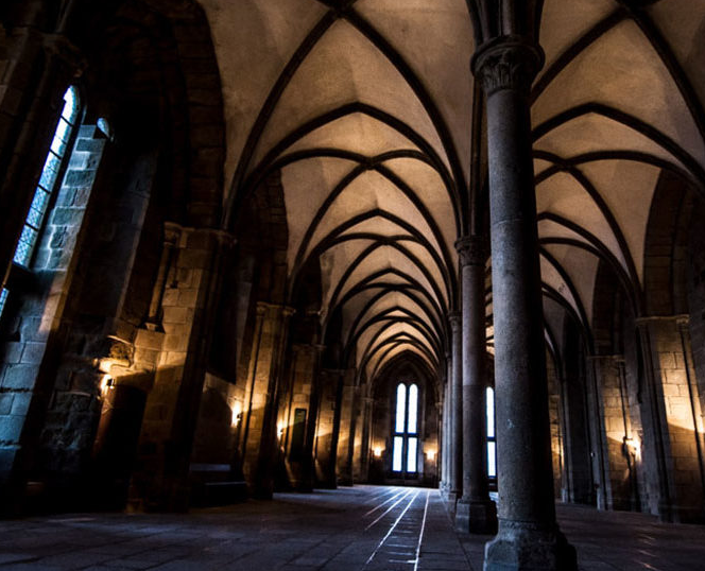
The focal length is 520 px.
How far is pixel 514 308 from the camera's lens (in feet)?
15.0

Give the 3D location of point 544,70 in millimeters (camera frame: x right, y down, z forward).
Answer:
(3647, -4090, 9605)

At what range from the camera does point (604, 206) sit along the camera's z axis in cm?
1384

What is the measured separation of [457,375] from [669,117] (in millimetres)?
7864

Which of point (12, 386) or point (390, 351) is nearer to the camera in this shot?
point (12, 386)

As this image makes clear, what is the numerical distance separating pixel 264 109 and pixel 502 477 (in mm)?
9307

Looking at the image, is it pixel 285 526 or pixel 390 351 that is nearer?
pixel 285 526

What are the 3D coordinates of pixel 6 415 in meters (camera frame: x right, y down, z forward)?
(-5.06, 1.89, 7.95)

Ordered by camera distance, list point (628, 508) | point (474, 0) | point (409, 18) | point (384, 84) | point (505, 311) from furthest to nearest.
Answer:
1. point (628, 508)
2. point (384, 84)
3. point (409, 18)
4. point (474, 0)
5. point (505, 311)

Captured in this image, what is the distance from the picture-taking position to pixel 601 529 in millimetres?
10145

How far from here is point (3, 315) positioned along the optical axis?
28.0 feet

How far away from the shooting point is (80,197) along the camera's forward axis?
942 cm

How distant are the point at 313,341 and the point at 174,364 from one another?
988 cm

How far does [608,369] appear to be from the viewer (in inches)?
720

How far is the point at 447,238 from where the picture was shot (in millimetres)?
15516

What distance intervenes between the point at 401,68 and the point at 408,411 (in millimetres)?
32504

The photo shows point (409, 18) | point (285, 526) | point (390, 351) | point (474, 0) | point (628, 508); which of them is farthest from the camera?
point (390, 351)

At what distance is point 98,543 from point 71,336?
516 cm

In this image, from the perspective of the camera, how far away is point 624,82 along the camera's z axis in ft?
33.6

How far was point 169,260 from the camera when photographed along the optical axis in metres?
10.9

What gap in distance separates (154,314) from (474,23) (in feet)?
25.9

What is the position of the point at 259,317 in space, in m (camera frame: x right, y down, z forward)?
(-2.75, 0.94, 15.72)
